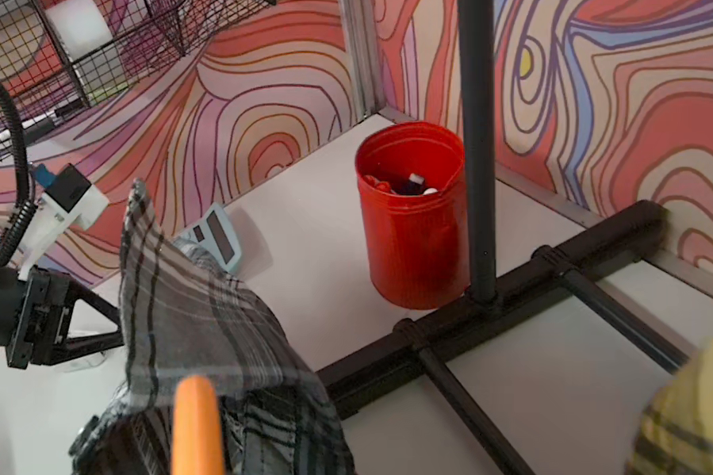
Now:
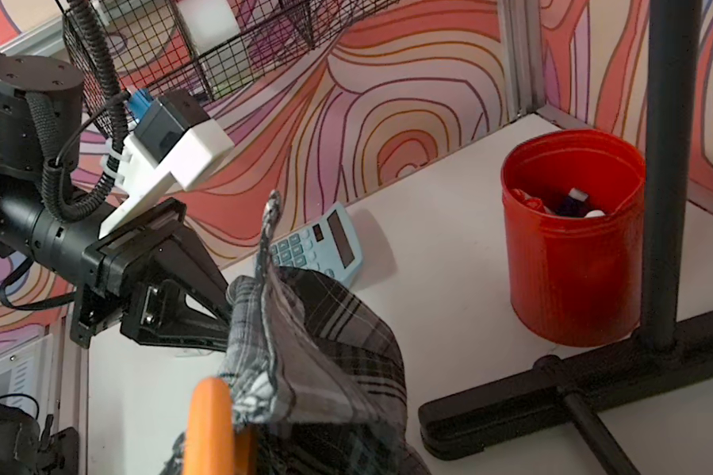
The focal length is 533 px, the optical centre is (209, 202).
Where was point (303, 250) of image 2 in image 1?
[188, 250]
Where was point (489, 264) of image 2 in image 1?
[349, 246]
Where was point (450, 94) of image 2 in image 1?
[307, 99]
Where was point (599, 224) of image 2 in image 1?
[434, 200]
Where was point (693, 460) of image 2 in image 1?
[516, 388]
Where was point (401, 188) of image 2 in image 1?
[271, 186]
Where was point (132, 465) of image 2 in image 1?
out of view
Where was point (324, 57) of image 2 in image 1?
[194, 66]
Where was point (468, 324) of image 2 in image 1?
[338, 302]
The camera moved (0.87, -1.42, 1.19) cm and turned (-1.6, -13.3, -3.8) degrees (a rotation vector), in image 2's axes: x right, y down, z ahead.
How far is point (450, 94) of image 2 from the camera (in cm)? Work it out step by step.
In image 1: (307, 99)
Lens distortion: small, but non-square pixels can throw off triangulation
Depth ≈ 78.2 cm
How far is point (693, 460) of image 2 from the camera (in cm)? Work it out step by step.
In image 1: (516, 388)
Lens distortion: small, but non-square pixels can throw off triangulation
Depth ≈ 39.8 cm
